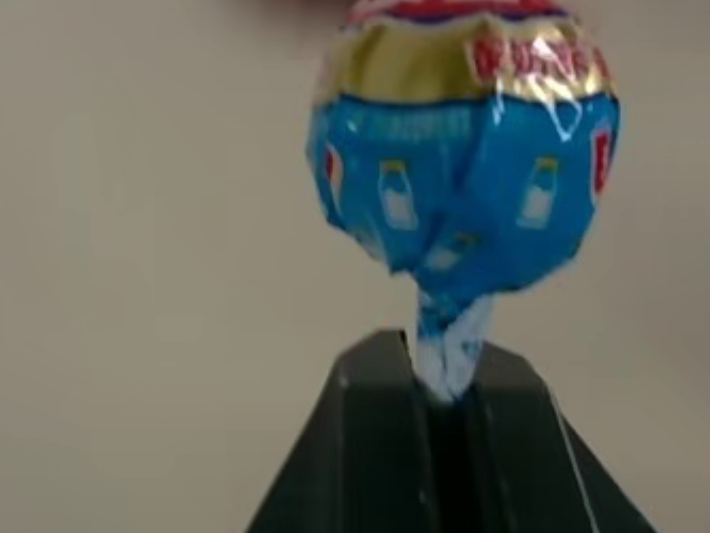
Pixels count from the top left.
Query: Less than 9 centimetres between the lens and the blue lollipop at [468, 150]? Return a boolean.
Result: True
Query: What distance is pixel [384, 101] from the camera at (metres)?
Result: 0.076 metres
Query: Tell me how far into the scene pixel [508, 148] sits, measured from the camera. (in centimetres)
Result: 7.2 centimetres
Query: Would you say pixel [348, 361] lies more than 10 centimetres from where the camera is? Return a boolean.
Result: False
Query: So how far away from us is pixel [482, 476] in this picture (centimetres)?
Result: 6.9 centimetres
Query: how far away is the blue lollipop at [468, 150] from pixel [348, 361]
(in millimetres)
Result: 25 millimetres
